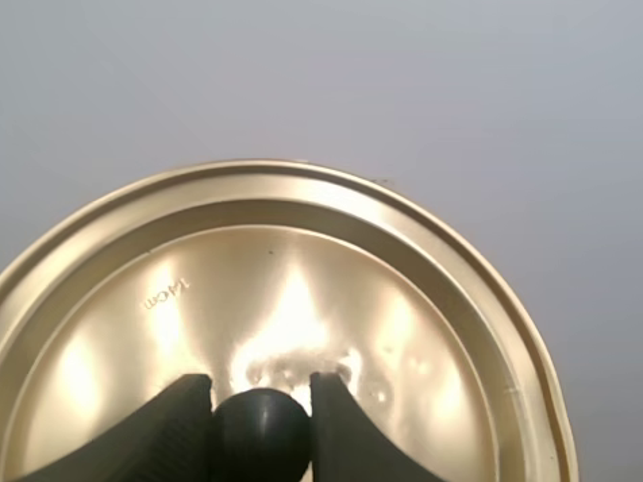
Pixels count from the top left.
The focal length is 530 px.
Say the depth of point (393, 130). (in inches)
It's roughly 13.8 inches from the lens.
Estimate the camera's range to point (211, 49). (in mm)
It's roughly 341 millimetres from the lens.
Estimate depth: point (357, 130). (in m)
That's 0.348 metres.
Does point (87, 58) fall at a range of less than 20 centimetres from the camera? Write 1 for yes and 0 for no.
0
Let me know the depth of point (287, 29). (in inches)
It's about 13.4 inches away.
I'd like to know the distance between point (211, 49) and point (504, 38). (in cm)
About 19.0 centimetres, straight-line.
